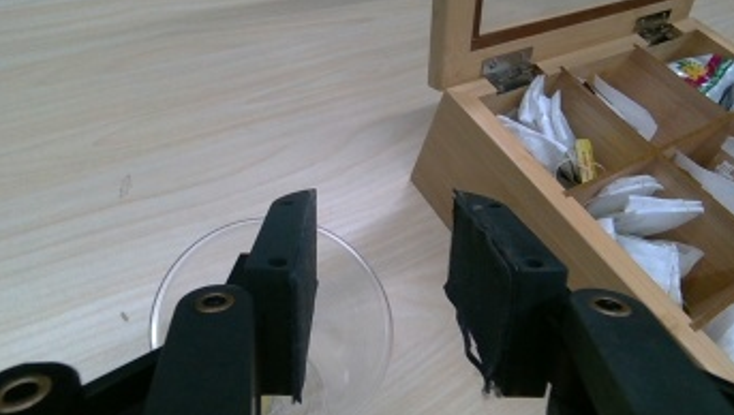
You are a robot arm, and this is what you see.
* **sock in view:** nope
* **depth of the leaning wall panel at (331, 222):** can't see any leaning wall panel
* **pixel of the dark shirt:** no dark shirt visible
* **the spot at pixel (116, 86)-the spot at pixel (435, 140) closer to camera:** the spot at pixel (435, 140)
